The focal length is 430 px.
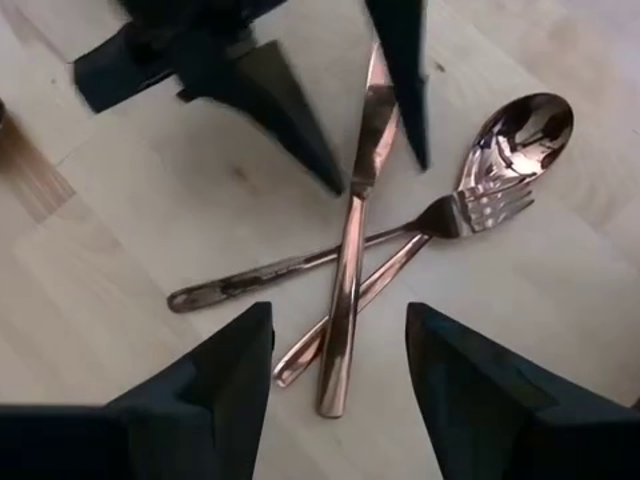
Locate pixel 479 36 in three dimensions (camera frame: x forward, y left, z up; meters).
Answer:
(0.259, -0.094, 0.120)

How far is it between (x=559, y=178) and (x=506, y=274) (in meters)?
0.063

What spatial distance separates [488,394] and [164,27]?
15.9 cm

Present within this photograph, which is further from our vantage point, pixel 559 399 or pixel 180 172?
pixel 180 172

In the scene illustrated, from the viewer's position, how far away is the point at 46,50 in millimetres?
250

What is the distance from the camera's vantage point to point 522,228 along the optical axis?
0.771 feet

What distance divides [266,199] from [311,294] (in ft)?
0.186

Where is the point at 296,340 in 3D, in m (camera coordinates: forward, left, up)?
(0.219, 0.012, -0.051)

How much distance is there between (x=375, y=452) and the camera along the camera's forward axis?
0.209 m

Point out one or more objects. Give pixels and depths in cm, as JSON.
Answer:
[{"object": "copper knife", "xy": [355, 200], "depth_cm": 23.4}]

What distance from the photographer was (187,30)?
0.156 meters

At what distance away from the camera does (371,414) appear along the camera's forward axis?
21.3 cm

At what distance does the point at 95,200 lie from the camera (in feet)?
0.759

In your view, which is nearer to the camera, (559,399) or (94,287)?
(559,399)

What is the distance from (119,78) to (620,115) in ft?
0.860

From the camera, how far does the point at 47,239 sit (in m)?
0.226

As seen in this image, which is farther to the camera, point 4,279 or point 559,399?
point 4,279

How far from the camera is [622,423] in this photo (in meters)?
0.045
